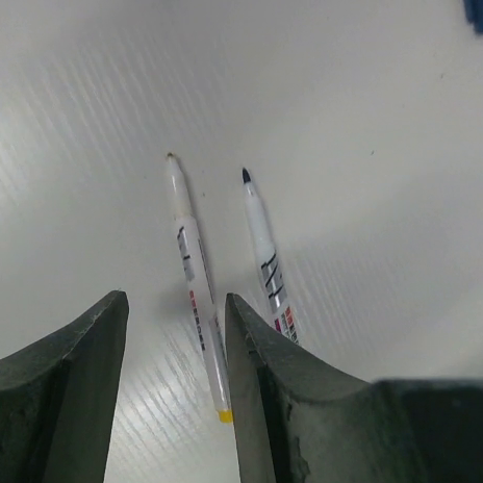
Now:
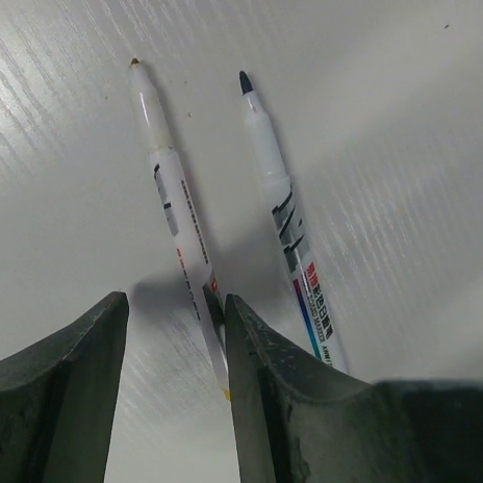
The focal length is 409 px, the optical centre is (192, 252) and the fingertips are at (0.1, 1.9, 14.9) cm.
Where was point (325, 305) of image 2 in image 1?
[297, 340]
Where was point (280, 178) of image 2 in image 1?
[267, 243]
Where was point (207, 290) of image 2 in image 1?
[212, 325]
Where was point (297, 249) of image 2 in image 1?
[278, 296]
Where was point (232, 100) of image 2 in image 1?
[236, 187]
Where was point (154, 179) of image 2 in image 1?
[177, 238]
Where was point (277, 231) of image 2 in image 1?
[264, 281]
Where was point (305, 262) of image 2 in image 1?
[284, 306]
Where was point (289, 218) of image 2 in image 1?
[273, 272]
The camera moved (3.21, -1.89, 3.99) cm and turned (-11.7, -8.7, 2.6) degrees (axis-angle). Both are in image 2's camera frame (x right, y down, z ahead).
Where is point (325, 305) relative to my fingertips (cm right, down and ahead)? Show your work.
Same point in image 1: (297, 340)
Lens distortion: small
Without the rotation = (297, 340) rotated by (11.7, 8.7, -2.6) degrees = (366, 251)
Disparity in y = 251 − 305 = -54 px
Pixels from centre = 251 − 252 = -1 px
Depth = (focal length × move down − pixels from centre × move ahead) ÷ disparity = (409 × (-1.89) − (-1) × 3.99) ÷ (-54) = (-773.01 − (-3.99)) ÷ (-54) = -769.02 ÷ (-54) = 14.2 cm
Right of the camera = (x − centre x) × depth ÷ focal length = (325 − 192) × 14.2 ÷ 409 = 4.6 cm
Down from the camera = (y − centre y) × depth ÷ focal length = (305 − 252) × 14.2 ÷ 409 = 1.8 cm
Offset = (right, down, depth) − fingertips = (4.6, 1.8, 14.2) − (0.1, 1.9, 14.9) = (4.5, -0.1, -0.7) cm
Would the fingertips close on that exact spot? maybe
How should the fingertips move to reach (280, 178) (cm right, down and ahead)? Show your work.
Same point in image 1: (267, 243)
Lens distortion: small
Without the rotation = (267, 243) rotated by (11.7, 8.7, -2.6) degrees = (334, 150)
Disparity in x = 334 − 280 = 54 px
Pixels from centre = 334 − 192 = 142 px
Depth = (focal length × move right − pixels from centre × move ahead) ÷ disparity = (409 × 3.21 − 142 × 3.99) ÷ 54 = (1312.89 − 566.58) ÷ 54 = 746.31 ÷ 54 = 13.8 cm
Right of the camera = (x − centre x) × depth ÷ focal length = (280 − 192) × 13.8 ÷ 409 = 3.0 cm
Down from the camera = (y − centre y) × depth ÷ focal length = (178 − 252) × 13.8 ÷ 409 = -2.5 cm
Offset = (right, down, depth) − fingertips = (3.0, -2.5, 13.8) − (0.1, 1.9, 14.9) = (2.9, -4.4, -1.1) cm
Would the fingertips close on that exact spot? no
